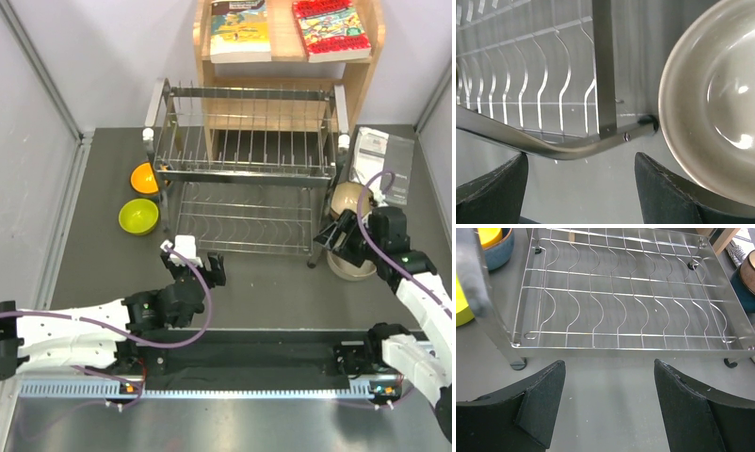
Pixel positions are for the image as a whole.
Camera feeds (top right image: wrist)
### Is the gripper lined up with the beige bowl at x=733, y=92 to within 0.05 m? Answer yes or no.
No.

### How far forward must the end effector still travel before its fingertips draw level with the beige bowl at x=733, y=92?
About 6.9 cm along the axis.

